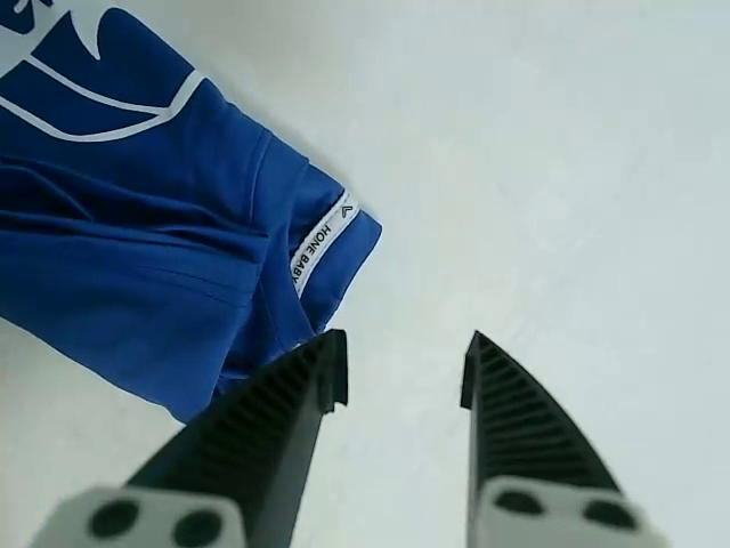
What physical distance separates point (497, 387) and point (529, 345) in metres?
0.156

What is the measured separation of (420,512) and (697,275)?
18.6 cm

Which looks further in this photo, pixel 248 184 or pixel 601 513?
pixel 248 184

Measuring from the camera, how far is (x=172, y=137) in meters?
0.205

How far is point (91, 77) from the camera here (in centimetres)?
19.7

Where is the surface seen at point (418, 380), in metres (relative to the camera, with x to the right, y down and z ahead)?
(0.021, 0.051, 0.248)

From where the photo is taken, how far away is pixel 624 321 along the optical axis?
26.1 cm

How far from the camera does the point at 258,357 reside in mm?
229

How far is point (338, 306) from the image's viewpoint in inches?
9.14

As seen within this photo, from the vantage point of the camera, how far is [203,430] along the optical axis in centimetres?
9.4

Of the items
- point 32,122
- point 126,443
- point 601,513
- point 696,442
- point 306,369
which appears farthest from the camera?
point 696,442

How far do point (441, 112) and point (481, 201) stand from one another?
1.72 inches

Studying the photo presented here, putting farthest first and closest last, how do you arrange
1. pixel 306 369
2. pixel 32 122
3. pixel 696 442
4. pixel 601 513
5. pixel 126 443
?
pixel 696 442 → pixel 126 443 → pixel 32 122 → pixel 306 369 → pixel 601 513

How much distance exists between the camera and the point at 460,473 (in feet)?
0.863

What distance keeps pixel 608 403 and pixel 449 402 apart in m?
0.087

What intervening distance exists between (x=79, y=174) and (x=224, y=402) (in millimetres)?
142

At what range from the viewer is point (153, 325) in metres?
0.213

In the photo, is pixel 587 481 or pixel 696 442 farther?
pixel 696 442

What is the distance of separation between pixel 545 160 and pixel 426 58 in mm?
71

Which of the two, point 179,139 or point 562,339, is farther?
point 562,339

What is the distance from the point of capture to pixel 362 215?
0.226 metres

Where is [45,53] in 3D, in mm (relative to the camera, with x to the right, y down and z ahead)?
(-124, -83, 192)

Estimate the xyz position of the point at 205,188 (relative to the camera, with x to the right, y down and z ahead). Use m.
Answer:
(-0.069, -0.035, 0.210)
